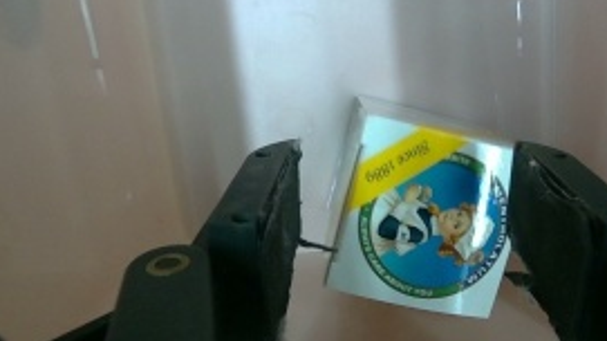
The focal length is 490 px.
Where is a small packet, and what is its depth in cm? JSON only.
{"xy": [424, 243], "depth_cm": 12.2}
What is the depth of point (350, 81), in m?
0.174
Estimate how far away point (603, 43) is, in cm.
17.4
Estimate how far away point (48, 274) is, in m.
0.190
